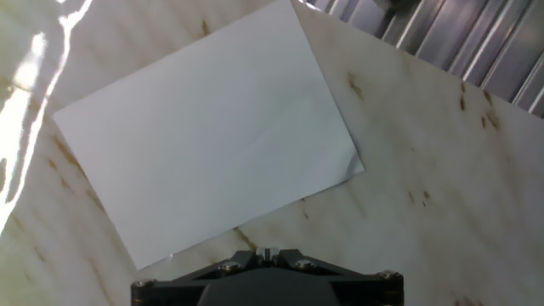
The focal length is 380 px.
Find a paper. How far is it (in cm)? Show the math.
Pixel: (208, 140)
Edge pixels: (100, 196), (325, 83)
Apparent span = √((325 − 100)² + (196 − 83)²) = 252 px
Real span ≈ 29.4 cm
Distance from the camera = focal length × real span / apparent span = 380 × 29.4 / 252 = 44.3 cm
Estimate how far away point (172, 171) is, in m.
0.45
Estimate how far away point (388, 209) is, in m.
0.44
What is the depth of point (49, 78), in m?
0.44
